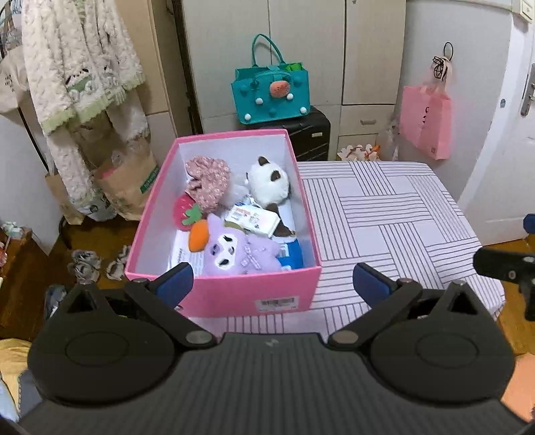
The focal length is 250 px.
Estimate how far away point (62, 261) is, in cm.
103.2
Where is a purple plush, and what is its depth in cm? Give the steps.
Location: (231, 253)
Endpoints: (206, 244), (279, 244)
Size in the image = 279 - 206 = 73 px
Actual size ≈ 9.3 cm
Depth = focal length × actual size / size in the image = 250 × 9.3 / 73 = 31.8 cm
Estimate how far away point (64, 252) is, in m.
1.080
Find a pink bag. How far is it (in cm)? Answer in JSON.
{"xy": [426, 106], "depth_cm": 83.7}
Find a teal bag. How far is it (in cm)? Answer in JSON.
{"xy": [272, 92], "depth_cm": 83.3}
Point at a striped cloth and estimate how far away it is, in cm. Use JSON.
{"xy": [391, 216], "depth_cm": 40.7}
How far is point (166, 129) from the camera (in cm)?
117.2
